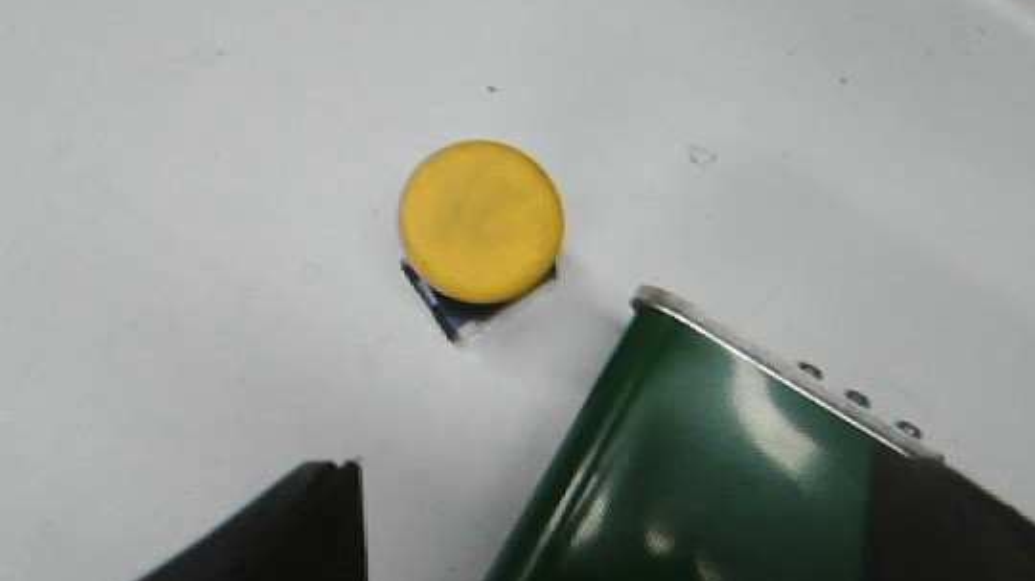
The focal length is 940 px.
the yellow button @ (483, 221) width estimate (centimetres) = 3.7
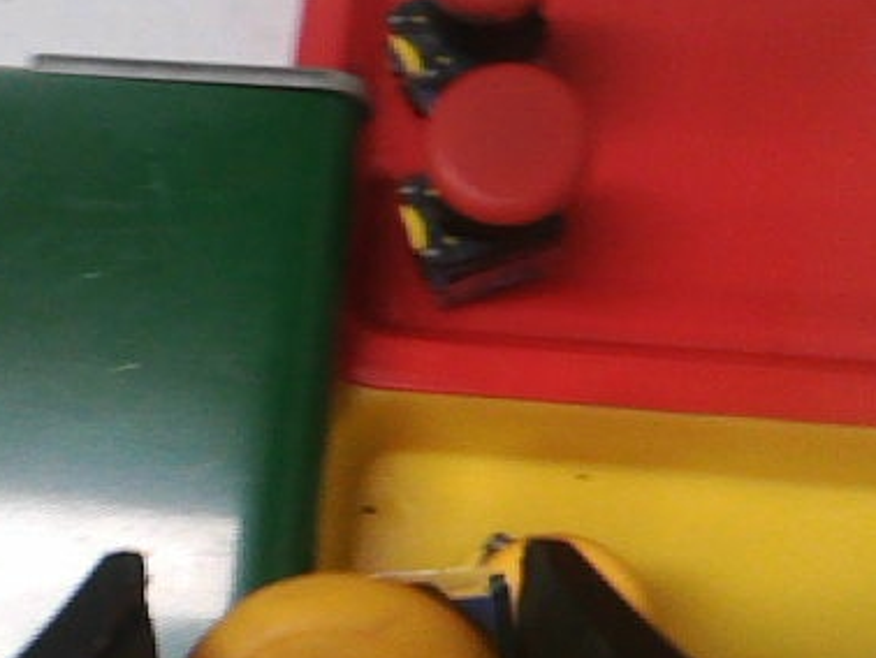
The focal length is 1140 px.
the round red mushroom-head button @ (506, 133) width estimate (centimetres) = 3.4
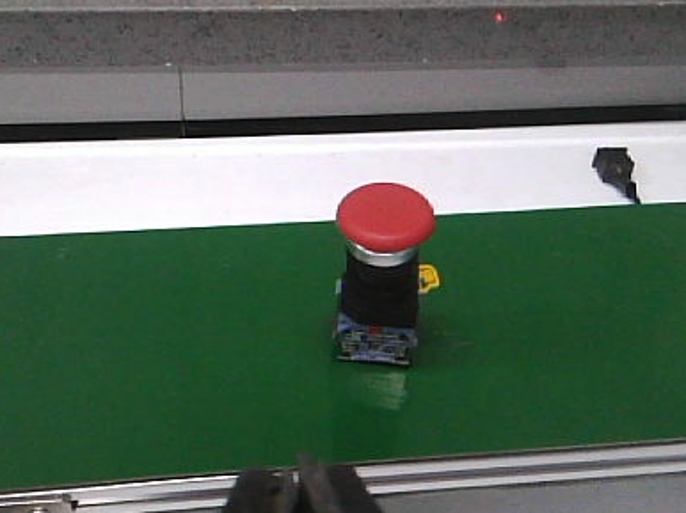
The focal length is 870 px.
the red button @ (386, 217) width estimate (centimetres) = 3.7
